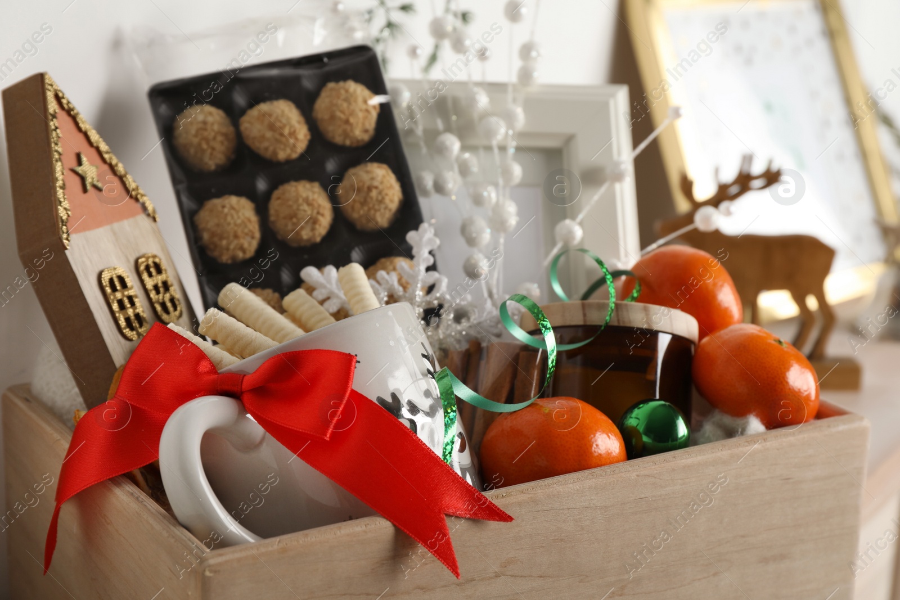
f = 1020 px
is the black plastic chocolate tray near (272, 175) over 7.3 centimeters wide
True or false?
True
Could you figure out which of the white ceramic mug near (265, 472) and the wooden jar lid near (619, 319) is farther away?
wooden jar lid
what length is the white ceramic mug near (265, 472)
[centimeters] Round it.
11
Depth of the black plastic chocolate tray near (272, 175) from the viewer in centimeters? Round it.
56
